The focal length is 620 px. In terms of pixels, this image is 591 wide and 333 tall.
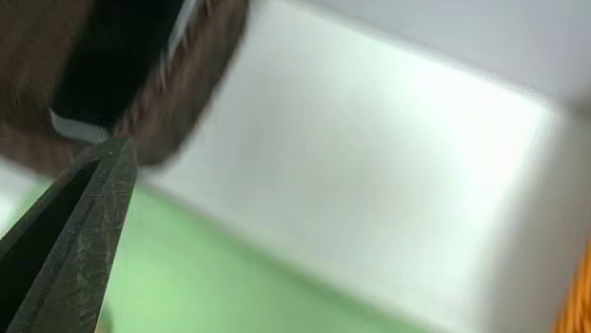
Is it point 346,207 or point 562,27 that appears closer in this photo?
point 562,27

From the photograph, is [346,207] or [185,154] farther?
[185,154]

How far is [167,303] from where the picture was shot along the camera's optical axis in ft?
1.17

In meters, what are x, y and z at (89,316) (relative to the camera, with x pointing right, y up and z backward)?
(-0.031, -0.023, -0.095)

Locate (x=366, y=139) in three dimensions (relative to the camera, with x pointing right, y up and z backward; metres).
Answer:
(0.046, 0.017, -0.395)

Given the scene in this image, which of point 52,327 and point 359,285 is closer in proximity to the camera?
point 52,327

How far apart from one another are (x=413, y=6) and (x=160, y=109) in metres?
0.17

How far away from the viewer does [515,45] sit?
1.191ft

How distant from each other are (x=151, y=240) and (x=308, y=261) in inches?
3.77

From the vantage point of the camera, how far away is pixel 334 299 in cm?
34.9

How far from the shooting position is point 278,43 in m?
0.43

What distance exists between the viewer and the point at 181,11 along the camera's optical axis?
37.9 centimetres

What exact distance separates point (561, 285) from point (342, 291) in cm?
12.5

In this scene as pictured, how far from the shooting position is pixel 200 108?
394 millimetres

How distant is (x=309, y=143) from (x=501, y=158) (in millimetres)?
120

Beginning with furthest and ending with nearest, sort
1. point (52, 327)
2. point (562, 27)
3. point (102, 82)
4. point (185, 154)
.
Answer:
point (185, 154)
point (102, 82)
point (562, 27)
point (52, 327)

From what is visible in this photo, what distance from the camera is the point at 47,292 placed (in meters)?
0.08

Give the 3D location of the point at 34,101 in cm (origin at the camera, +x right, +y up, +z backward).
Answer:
(-16.9, 4.2, -40.8)

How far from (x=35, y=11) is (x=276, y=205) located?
22.1 centimetres

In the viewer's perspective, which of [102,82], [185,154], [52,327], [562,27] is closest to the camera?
[52,327]

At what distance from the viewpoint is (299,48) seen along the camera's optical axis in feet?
1.40

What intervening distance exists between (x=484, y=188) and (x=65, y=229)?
32.0 cm

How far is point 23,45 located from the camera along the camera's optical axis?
1.401ft
